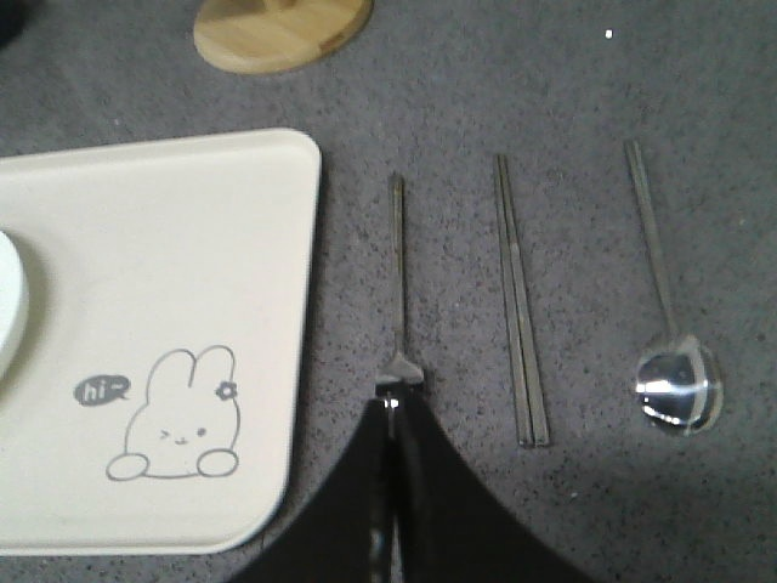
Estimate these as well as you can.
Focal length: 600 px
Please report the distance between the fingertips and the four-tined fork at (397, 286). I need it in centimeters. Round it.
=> Estimated at 22 centimeters.
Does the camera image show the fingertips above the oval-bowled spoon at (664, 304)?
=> No.
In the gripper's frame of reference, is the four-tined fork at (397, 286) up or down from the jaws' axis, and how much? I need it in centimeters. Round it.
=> The gripper should go 5 centimeters down.
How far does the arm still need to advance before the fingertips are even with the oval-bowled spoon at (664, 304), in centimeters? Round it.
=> 18 centimeters from the fingertips.
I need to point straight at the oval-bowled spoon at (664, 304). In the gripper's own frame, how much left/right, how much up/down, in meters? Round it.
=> Go 0.14 meters right and 0.05 meters down.
